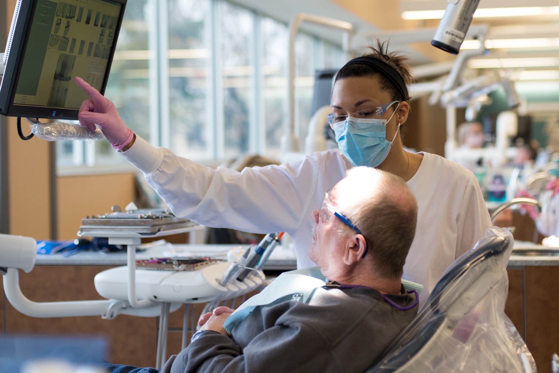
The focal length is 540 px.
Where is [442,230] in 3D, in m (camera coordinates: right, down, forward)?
(0.47, 0.13, 1.56)

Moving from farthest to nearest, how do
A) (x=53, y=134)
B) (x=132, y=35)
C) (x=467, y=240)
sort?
(x=132, y=35), (x=467, y=240), (x=53, y=134)

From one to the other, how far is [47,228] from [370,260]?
9.88 feet

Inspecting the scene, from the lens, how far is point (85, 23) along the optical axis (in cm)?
141

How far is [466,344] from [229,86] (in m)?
6.23

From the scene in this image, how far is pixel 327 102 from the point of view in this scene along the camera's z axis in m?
3.51

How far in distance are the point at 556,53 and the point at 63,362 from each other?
11.1 metres

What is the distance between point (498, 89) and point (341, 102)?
15.4 m

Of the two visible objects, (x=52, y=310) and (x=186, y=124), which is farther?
(x=186, y=124)

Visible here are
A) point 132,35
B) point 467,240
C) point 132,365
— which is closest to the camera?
point 467,240

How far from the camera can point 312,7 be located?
22.2ft

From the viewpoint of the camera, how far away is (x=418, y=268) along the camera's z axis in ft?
5.09

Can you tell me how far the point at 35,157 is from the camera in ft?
11.4

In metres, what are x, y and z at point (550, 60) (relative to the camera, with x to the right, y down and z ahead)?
(5.48, -2.55, 10.88)

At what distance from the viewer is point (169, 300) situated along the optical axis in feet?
6.09

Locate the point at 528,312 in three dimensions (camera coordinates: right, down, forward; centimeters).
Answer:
(110, 56, 237)

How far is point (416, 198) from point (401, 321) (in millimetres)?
480

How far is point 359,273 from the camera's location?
1.23 meters

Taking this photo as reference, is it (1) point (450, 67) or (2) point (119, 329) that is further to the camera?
(1) point (450, 67)

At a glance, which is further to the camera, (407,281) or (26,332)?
(26,332)

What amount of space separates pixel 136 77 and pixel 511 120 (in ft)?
17.5

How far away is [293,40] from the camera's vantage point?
11.1 ft

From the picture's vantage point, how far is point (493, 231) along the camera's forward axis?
1.39 m
